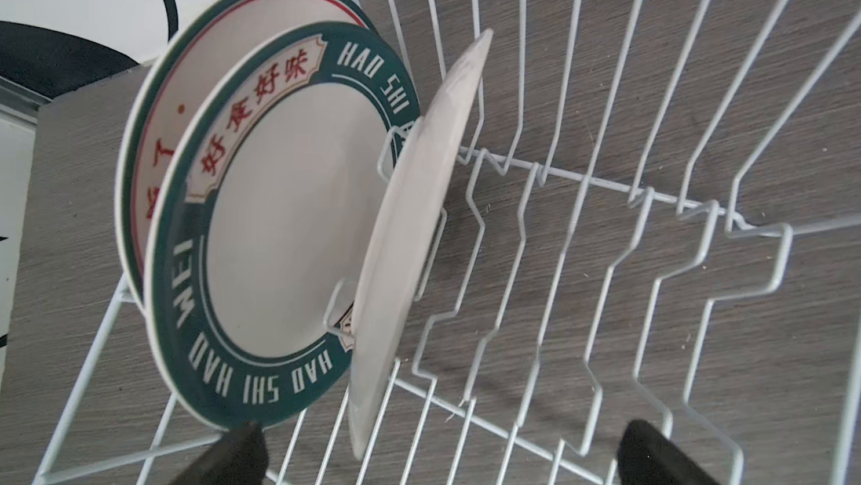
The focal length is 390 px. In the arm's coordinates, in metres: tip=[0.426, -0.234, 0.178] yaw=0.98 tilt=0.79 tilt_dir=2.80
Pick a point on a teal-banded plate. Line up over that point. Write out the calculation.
Teal-banded plate: at (259, 229)
Spot straight below the gripper: (495, 389)
Gap right in the image ≈ -0.085 m
Gap up in the image ≈ 0.067 m
Image right, in the arm's axes = (cos(yaw), sin(yaw)) = (cos(0.98), sin(0.98)) = (0.557, 0.830)
Image up, in the arm's axes = (-sin(yaw), cos(yaw)) = (-0.830, 0.557)
Move = gap right × image right + gap up × image up = -0.085 × (0.557, 0.830) + 0.067 × (-0.830, 0.557) = (-0.103, -0.033) m
New position = tip + move = (0.426, -0.234) + (-0.103, -0.033) = (0.323, -0.267) m
Length of the move = √((-0.103)² + (-0.033)²) = 0.108 m
Lined up to begin with (within 0.02 m)? 0.108 ≥ 0.02, so no
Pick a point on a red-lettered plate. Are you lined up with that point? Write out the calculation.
Red-lettered plate: at (154, 133)
Spot straight below the gripper: (495, 389)
Gap right in the image ≈ -0.094 m
Gap up in the image ≈ 0.086 m
Image right, in the arm's axes = (cos(yaw), sin(yaw)) = (cos(0.98), sin(0.98)) = (0.557, 0.830)
Image up, in the arm's axes = (-sin(yaw), cos(yaw)) = (-0.830, 0.557)
Move = gap right × image right + gap up × image up = -0.094 × (0.557, 0.830) + 0.086 × (-0.830, 0.557) = (-0.124, -0.030) m
New position = tip + move = (0.426, -0.234) + (-0.124, -0.030) = (0.302, -0.264) m
Length of the move = √((-0.124)² + (-0.030)²) = 0.128 m
Lined up (within 0.02 m)? 0.128 ≥ 0.02, so no
